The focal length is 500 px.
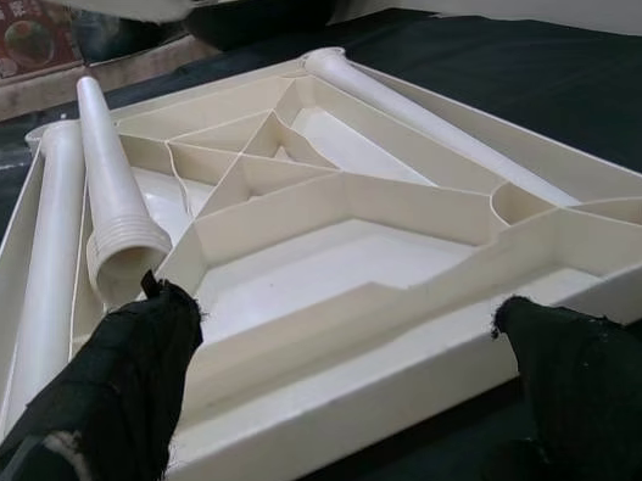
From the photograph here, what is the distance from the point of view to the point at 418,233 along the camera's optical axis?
0.270m

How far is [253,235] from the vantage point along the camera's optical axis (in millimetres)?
278

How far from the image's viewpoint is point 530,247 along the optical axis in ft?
0.685

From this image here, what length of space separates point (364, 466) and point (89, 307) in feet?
0.496

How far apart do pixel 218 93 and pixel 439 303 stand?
0.385 metres

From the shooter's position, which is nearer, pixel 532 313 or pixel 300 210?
pixel 532 313

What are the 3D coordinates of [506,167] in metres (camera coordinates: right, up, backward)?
(0.101, 0.040, -0.273)

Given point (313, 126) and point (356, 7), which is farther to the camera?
point (356, 7)

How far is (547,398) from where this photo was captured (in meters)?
0.086

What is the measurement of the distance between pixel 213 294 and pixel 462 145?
0.172 m

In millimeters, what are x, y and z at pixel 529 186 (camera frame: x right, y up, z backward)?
(104, 27, -250)

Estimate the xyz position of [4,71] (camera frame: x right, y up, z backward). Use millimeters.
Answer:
(-594, 318, -934)

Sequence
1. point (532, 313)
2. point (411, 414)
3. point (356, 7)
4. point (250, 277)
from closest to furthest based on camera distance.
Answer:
1. point (532, 313)
2. point (411, 414)
3. point (250, 277)
4. point (356, 7)

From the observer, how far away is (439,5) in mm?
796

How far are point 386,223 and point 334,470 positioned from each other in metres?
0.149

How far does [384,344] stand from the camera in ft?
0.650

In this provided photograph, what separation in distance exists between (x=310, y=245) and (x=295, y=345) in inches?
4.03

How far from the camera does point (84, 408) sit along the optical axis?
0.203 ft

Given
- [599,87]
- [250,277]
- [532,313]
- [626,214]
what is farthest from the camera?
[599,87]

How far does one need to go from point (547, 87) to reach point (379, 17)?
0.472m

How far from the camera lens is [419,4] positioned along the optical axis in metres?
0.826

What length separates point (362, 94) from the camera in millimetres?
418

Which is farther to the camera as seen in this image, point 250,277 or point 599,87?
point 599,87
